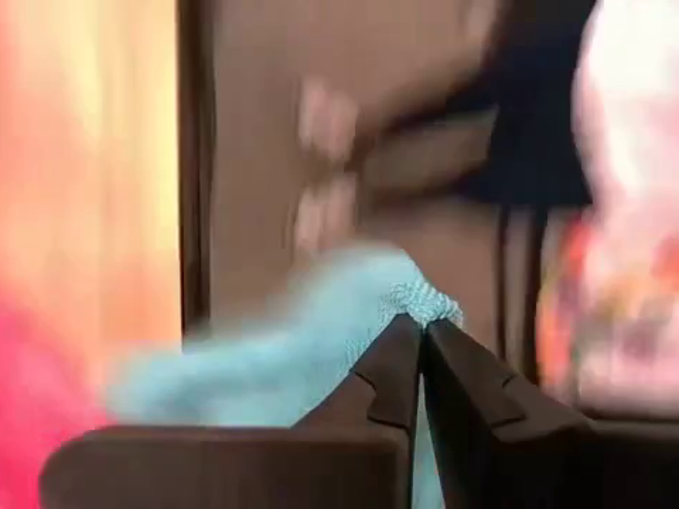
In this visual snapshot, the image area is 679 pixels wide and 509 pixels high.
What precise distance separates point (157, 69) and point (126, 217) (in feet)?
0.379

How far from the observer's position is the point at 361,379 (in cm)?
7.1

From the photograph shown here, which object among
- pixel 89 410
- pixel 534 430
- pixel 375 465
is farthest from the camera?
pixel 89 410

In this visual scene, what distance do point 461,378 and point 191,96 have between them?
364mm

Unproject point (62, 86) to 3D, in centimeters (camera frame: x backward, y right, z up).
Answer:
(-32.7, -18.6, 11.3)

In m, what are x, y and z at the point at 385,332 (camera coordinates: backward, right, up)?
(-0.091, 0.009, -0.016)

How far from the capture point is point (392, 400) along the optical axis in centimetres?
6.4

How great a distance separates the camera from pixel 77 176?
329mm

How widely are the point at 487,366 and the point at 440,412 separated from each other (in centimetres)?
1.5

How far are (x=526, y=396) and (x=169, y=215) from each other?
340mm

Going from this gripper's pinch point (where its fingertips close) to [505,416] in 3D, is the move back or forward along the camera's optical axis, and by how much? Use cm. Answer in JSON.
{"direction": "back", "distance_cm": 4.8}

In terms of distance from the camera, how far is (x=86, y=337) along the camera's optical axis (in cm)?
32.8

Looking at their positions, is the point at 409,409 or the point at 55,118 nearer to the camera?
the point at 409,409

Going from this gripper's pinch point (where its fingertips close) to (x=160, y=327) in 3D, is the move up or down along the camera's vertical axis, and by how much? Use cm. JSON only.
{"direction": "down", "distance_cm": 3.4}

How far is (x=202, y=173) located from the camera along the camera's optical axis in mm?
383

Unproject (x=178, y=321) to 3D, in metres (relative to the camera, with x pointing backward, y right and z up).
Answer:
(-0.363, -0.122, -0.052)

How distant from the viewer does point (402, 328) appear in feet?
0.303

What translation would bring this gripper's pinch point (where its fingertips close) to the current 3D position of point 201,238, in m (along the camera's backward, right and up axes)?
(-0.271, -0.130, 0.033)

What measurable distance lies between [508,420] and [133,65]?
377mm

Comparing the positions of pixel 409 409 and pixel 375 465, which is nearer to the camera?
pixel 375 465

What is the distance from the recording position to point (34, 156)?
316 mm

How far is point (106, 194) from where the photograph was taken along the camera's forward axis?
338 millimetres

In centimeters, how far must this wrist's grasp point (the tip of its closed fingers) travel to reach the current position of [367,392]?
4.4

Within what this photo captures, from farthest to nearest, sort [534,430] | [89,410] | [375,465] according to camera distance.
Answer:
[89,410]
[534,430]
[375,465]

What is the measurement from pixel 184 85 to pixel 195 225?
0.110 meters

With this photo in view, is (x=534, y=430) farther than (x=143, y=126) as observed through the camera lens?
No

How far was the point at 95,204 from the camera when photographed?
33.4 centimetres
